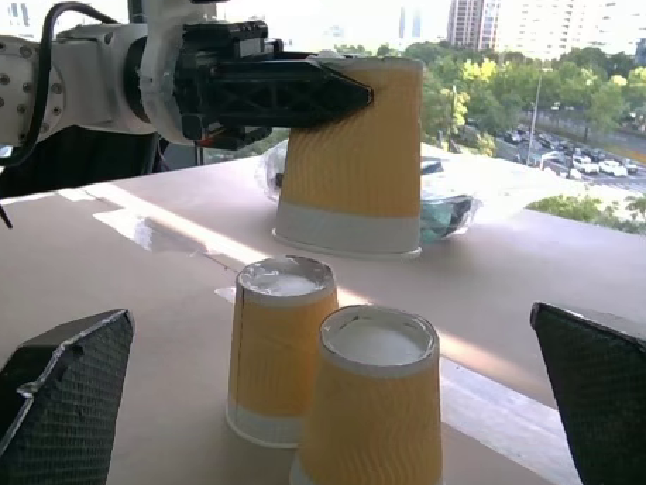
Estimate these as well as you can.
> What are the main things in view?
Paper cups, a robot arm, gripper fingers, a table, trees, buildings and parked cars
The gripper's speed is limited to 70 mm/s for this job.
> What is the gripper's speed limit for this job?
70 mm/s
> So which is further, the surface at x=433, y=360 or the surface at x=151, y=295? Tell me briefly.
The surface at x=151, y=295 is further away.
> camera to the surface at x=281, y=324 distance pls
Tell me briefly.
It's 27.9 centimetres away.
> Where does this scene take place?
It is at a table beside a large window or opening, overlooking trees, parked cars and tall buildings.
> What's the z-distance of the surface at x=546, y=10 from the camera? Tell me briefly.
Roughly 83.8 centimetres.
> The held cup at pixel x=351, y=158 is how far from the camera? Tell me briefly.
Approximately 25.6 centimetres.
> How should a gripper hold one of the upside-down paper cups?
Gently, without crushing it
